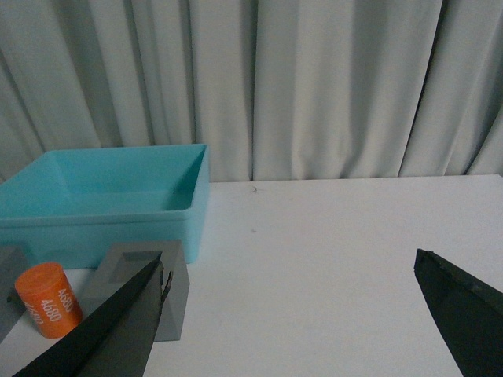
(1) From the camera's perspective, should a hand pushing the square-recess cube seen at column 171, row 302 sideways toward the gripper start on its right or left side?
Solution: left
(2) To shift a zoomed-in viewing window from the square-recess cube seen at column 171, row 302 over to the cylinder seen at column 47, row 300, would the window move right or left?
Solution: left
